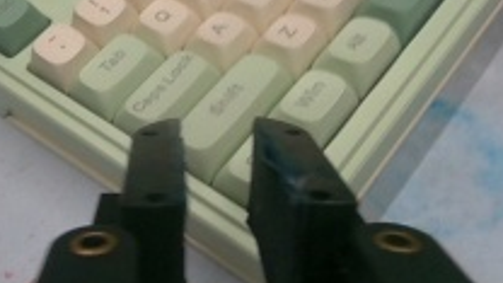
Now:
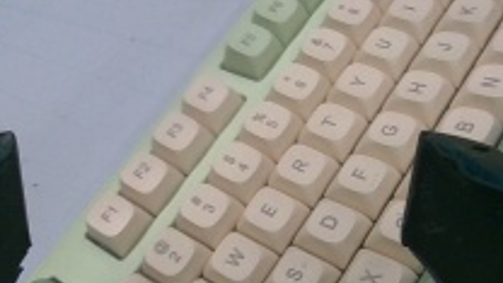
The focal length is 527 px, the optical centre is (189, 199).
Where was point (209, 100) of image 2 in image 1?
out of view
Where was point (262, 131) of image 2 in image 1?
out of view
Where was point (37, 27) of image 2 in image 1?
out of view
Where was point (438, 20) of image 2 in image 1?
out of view
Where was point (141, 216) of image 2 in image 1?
out of view
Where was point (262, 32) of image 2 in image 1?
out of view
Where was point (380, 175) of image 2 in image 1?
out of view
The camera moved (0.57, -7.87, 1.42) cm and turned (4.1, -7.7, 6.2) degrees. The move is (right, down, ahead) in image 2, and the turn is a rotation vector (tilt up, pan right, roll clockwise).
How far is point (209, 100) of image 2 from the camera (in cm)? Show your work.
Match in image 1: out of view, so can't triangulate
Depth by eye ≈ 19.2 cm
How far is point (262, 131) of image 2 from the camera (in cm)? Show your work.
Match in image 1: out of view, so can't triangulate
Depth by eye ≈ 17.9 cm
